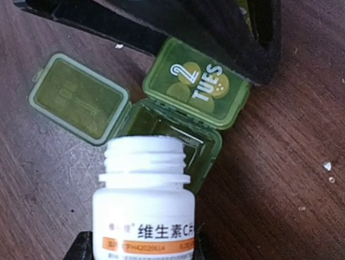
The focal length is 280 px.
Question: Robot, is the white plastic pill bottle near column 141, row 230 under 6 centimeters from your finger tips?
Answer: yes

